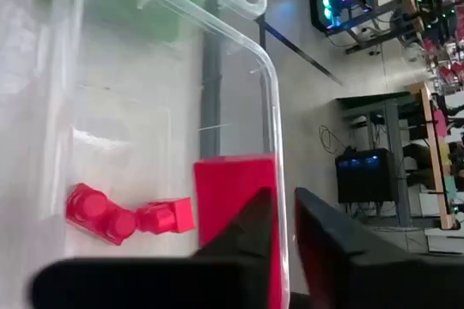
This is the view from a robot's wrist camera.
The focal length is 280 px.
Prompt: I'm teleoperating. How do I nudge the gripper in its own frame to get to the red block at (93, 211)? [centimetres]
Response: left by 15.2 cm / down by 7.8 cm / forward by 11.6 cm

